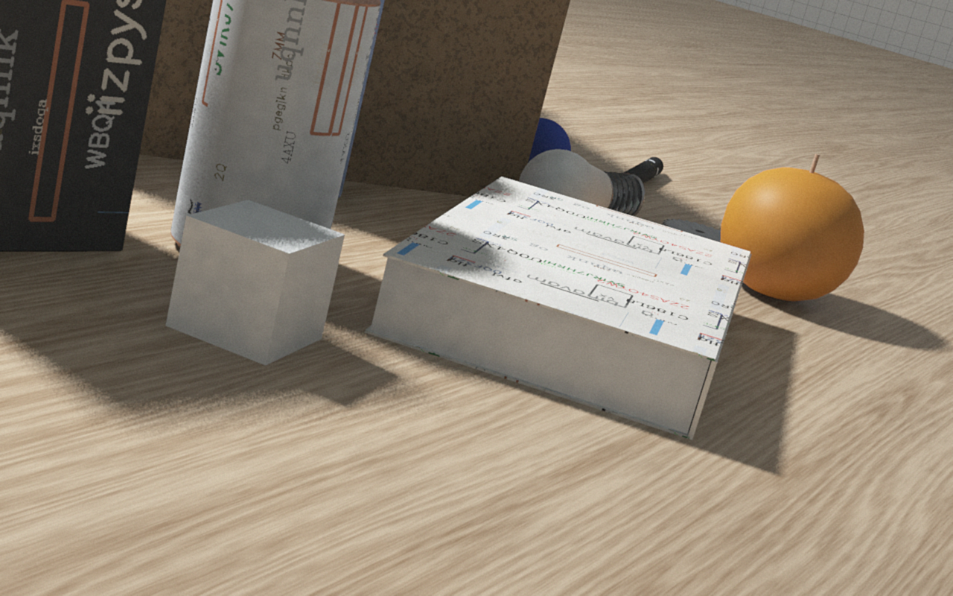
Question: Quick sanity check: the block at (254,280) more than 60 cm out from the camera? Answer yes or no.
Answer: No

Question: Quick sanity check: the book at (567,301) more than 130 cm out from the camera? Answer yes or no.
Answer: No

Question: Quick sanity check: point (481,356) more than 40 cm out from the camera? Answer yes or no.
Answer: Yes

